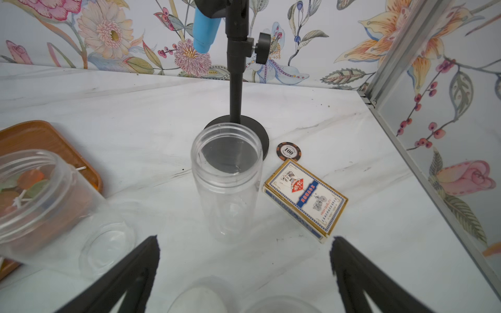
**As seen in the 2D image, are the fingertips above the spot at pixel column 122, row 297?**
yes

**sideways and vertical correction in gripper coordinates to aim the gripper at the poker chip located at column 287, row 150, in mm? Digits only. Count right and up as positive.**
[68, -39]

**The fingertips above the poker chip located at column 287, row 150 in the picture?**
no

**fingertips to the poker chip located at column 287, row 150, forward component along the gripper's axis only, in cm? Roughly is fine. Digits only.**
19

